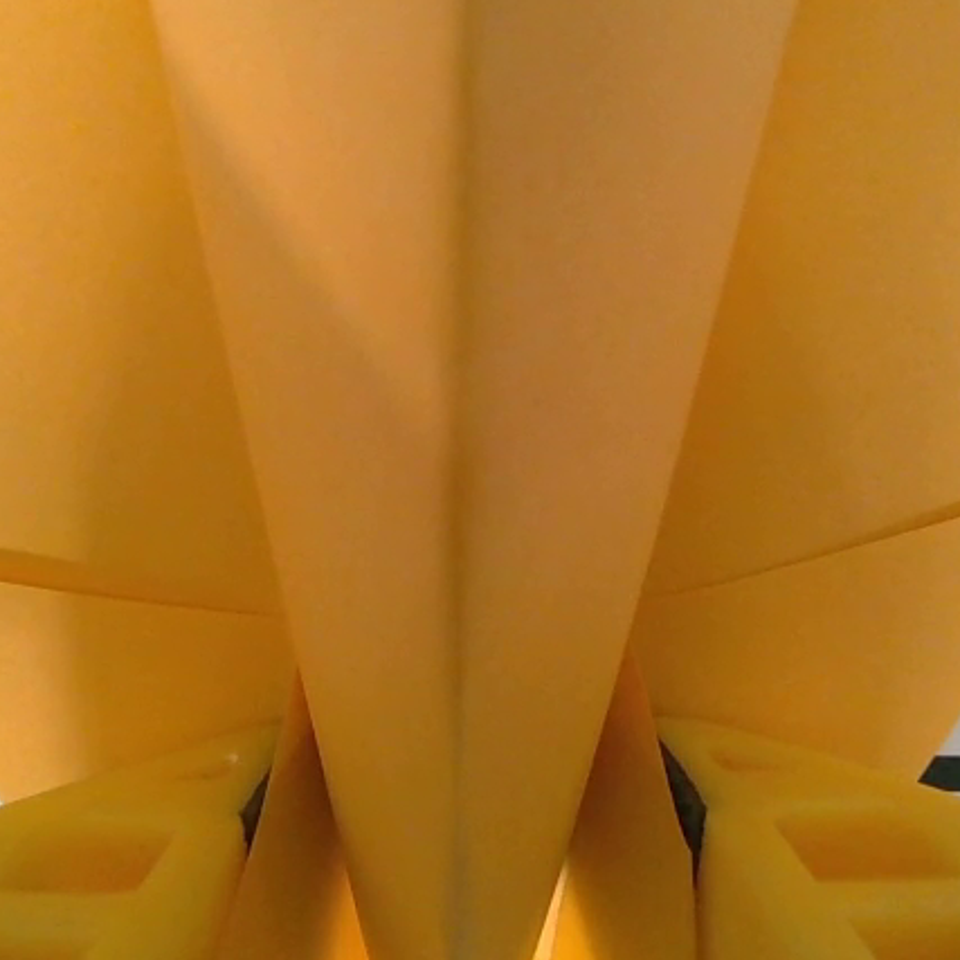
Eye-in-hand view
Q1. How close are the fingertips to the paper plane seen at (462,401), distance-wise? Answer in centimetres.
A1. ~4.9 cm

